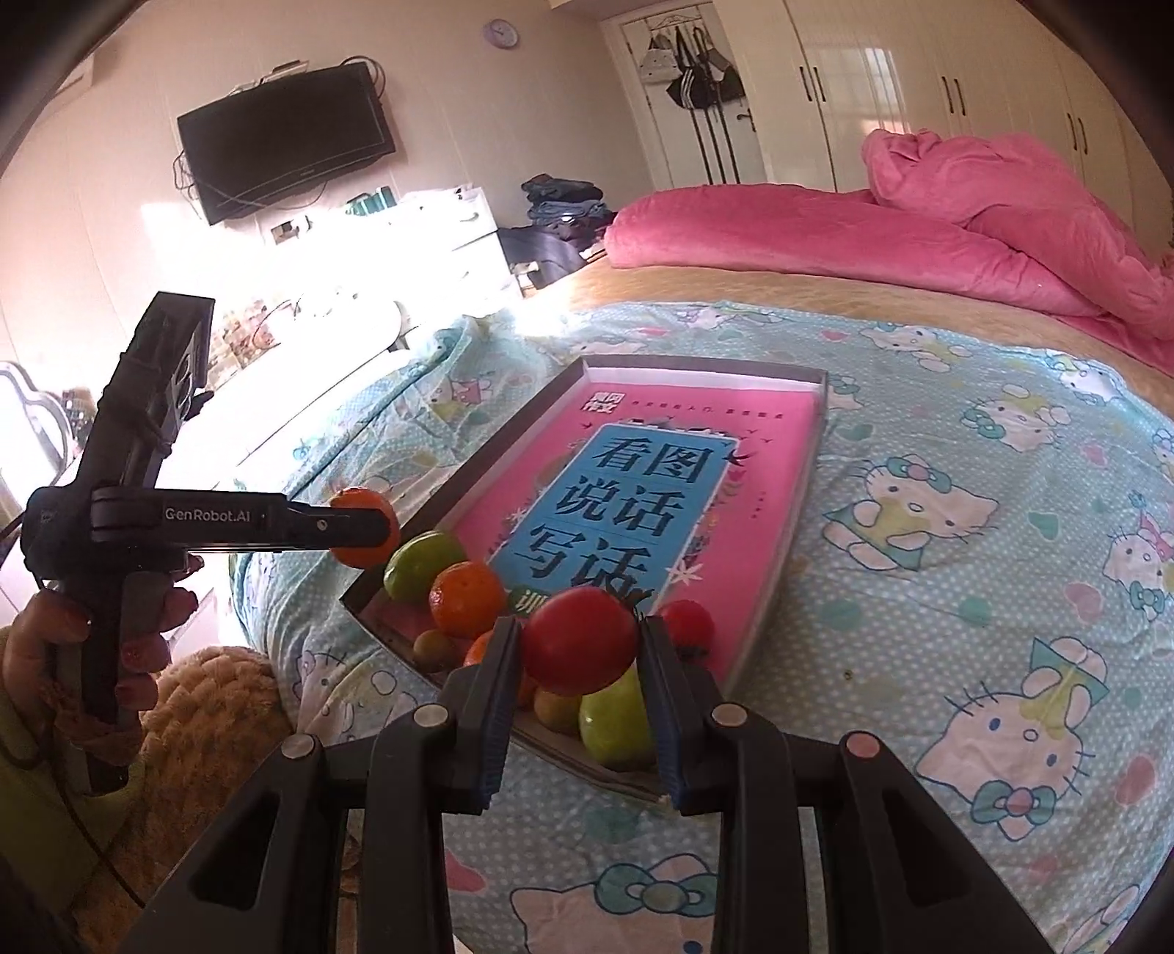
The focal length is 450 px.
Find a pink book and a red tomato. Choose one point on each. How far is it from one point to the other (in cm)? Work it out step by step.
Pink book: pixel (660, 499), depth ≈ 27.8 cm
Red tomato: pixel (578, 639), depth ≈ 10.9 cm
Difference in the image plane ≈ 6.4 cm
Depth difference = 27.8 − 10.9 = 16.9 cm
Distance = √(difference in the image plane² + depth difference²) = √(6.4² + 16.9²) = 18.1 cm
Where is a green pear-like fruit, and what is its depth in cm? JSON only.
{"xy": [614, 723], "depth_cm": 14.9}
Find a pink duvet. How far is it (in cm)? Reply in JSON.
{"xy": [918, 228], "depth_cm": 46.2}
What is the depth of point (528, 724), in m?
0.183
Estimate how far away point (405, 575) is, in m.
0.241
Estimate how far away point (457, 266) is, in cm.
133.1
